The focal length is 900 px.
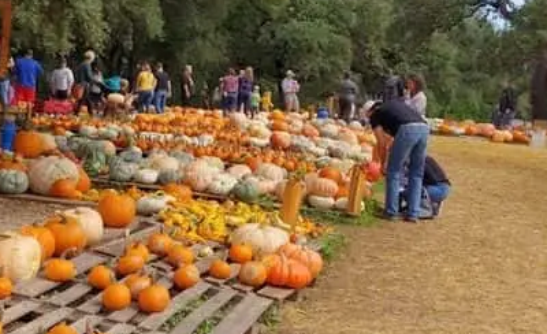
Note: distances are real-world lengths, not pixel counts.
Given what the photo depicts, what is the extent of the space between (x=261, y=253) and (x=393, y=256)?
6.02ft

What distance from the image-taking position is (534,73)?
33628mm

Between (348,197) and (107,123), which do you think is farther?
(107,123)

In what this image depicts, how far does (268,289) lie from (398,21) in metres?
29.6

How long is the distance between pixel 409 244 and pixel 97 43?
2138 centimetres

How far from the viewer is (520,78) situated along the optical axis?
47.1 meters

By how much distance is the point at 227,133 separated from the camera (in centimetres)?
1581

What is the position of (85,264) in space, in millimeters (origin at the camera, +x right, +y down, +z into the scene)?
(-1279, 663, 6157)

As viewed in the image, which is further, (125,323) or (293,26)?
(293,26)

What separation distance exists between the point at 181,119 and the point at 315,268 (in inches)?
430

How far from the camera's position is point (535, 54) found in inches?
1212

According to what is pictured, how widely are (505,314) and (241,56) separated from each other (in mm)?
37443

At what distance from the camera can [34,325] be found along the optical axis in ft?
16.2

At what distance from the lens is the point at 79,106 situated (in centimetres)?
2171

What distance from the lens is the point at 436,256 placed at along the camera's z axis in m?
8.63

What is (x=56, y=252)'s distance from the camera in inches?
251

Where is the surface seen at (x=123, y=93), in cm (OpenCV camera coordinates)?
(-411, -201, 2462)

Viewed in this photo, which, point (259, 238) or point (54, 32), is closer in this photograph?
point (259, 238)

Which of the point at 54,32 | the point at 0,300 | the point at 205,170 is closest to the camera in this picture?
the point at 0,300

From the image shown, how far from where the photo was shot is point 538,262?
8884 mm

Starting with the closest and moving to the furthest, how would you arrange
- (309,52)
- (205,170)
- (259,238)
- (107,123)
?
(259,238) < (205,170) < (107,123) < (309,52)

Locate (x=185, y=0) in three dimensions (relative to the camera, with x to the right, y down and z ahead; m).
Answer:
(-3.90, -7.34, 39.44)

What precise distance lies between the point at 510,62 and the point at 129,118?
692 inches
